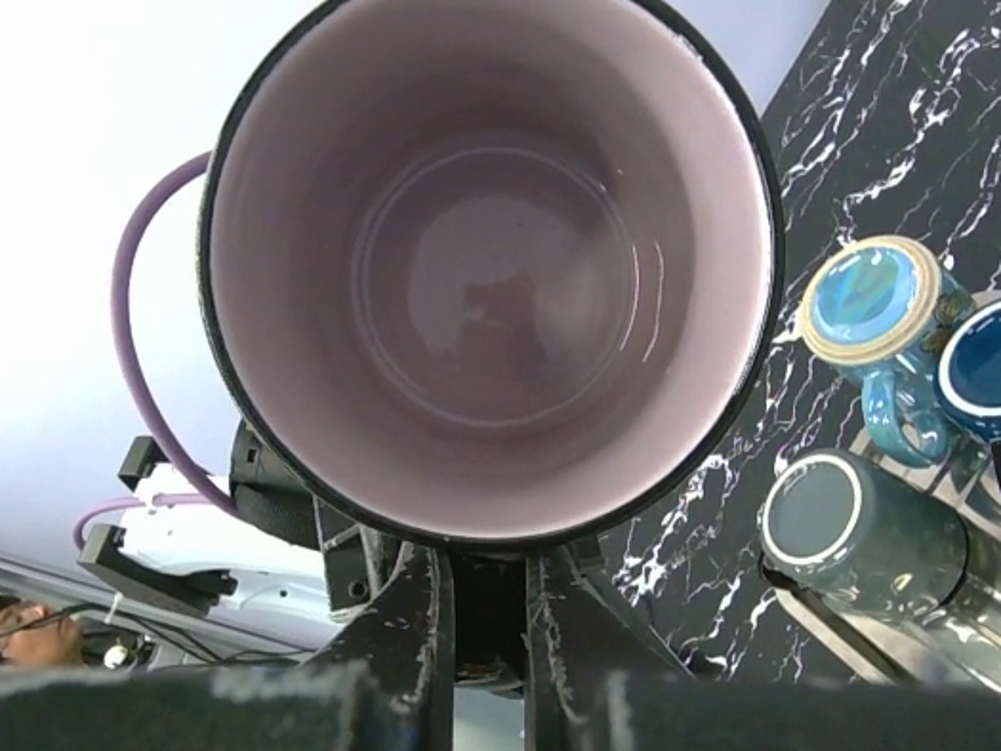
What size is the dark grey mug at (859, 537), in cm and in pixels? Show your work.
Actual size ~ 12.1 cm
Edges: (771, 488), (954, 589)
Size in pixels = sqrt((954 - 771)**2 + (589 - 488)**2) = 209 px
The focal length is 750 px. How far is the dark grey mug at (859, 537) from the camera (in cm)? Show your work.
Distance from the camera = focal length * actual size / size in pixels = 750 * 12.1 / 209 = 43.4 cm
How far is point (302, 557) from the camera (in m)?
0.434
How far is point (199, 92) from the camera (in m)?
0.696
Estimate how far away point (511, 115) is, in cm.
13.0
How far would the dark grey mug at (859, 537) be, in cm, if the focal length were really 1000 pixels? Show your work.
Distance from the camera = focal length * actual size / size in pixels = 1000 * 12.1 / 209 = 57.9 cm
